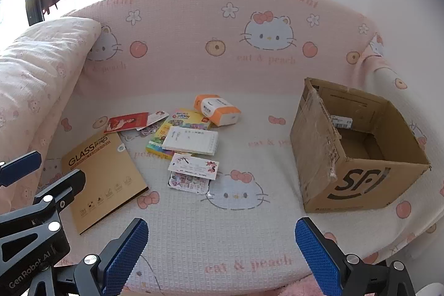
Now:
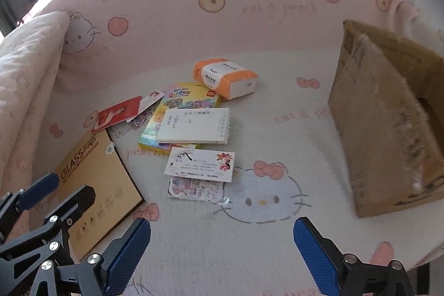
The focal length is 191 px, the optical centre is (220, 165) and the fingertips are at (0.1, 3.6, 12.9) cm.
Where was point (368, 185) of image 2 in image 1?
[309, 187]
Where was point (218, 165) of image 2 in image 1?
[206, 169]
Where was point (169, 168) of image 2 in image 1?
[171, 166]
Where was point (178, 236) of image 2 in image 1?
[173, 215]
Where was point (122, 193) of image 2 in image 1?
[130, 181]
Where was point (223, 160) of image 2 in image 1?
[210, 166]
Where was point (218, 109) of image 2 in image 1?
[210, 131]
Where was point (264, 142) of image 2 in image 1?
[239, 158]
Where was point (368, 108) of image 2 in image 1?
[311, 136]
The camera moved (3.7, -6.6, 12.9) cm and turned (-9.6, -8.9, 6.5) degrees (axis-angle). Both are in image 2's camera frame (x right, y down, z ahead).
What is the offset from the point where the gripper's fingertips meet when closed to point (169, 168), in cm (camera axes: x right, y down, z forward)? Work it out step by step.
Same point in image 1: (171, 166)
Lens distortion: small
Corrected for the turn = (171, 166) rotated by (9.6, 8.9, -6.5) degrees = (200, 138)
Shift in x = 200 - 169 = 31 px
Pixels from centre = 200 - 220 = -20 px
Depth = (focal length * move right - pixels from centre * move ahead) / shift = (191 * 3.7 - (-20) * 12.9) / 31 = (706.7 - (-258)) / 31 = 964.7 / 31 = 31.1 cm
Right of the camera ~ -8.5 cm
Down from the camera ~ 0.5 cm
Offset = (right, down, depth) - fingertips = (-8.5, 0.5, 31.1) - (0.1, 3.6, 12.9) = (-8.6, -3.1, 18.2) cm
Between the fingers? no
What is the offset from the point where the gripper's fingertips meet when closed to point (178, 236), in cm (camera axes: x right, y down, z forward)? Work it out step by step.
Same point in image 1: (173, 215)
Lens distortion: small
Corrected for the turn = (173, 215) rotated by (9.6, 8.9, -6.5) degrees = (208, 184)
Shift in y = 184 - 236 = -52 px
Pixels from centre = 184 - 165 = 19 px
Depth = (focal length * move down - pixels from centre * move ahead) / shift = (191 * (-6.6) - 19 * 12.9) / (-52) = (-1260.6 - 245.1) / (-52) = -1505.7 / (-52) = 29.0 cm
Right of the camera ~ -6.8 cm
Down from the camera ~ 11.5 cm
Offset = (right, down, depth) - fingertips = (-6.8, 11.5, 29.0) - (0.1, 3.6, 12.9) = (-6.9, 7.9, 16.1) cm
Between the fingers? no
